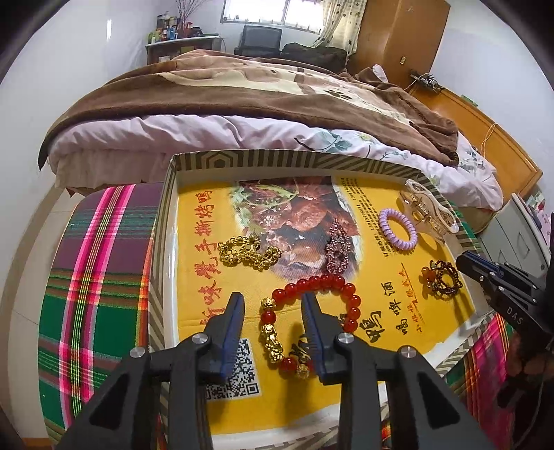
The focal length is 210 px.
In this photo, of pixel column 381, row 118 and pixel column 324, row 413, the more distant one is pixel column 381, row 118.
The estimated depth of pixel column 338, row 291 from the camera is 153 millimetres.
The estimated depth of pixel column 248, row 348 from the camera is 121 millimetres.
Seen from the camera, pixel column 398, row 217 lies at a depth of 212 millimetres.
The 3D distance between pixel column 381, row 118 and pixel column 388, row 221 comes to 752 millimetres.
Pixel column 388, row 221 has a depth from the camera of 212 millimetres.
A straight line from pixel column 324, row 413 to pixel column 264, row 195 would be 188 millimetres long.
